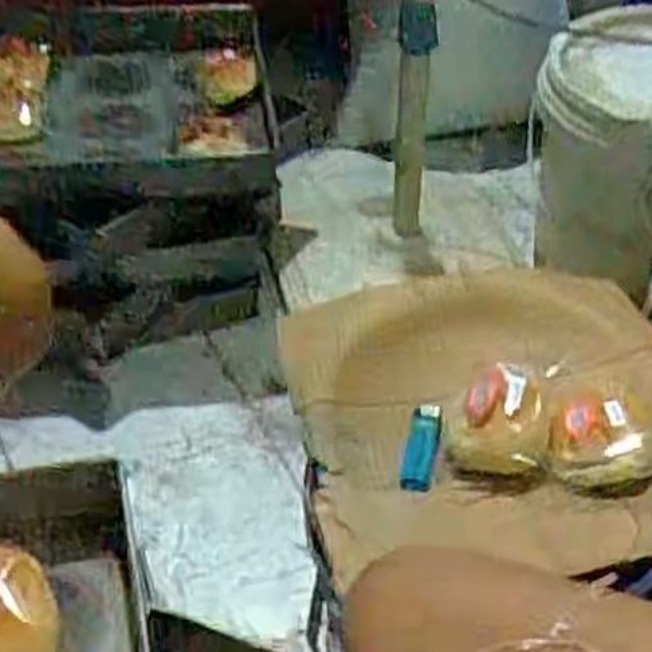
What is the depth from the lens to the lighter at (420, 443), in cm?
83.1
